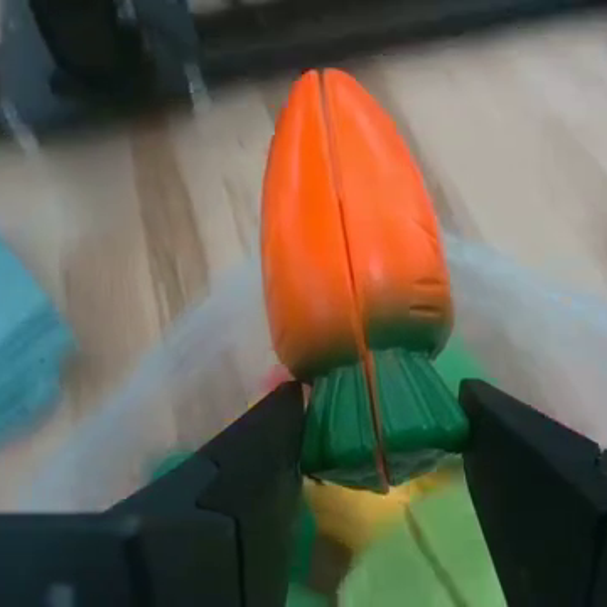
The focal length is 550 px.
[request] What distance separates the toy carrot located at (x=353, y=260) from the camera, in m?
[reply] It's about 0.096 m away.
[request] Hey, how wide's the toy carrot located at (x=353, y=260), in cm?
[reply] I'd put it at 3.4 cm.
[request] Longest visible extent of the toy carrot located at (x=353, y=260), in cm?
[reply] I make the toy carrot located at (x=353, y=260) about 8.1 cm.
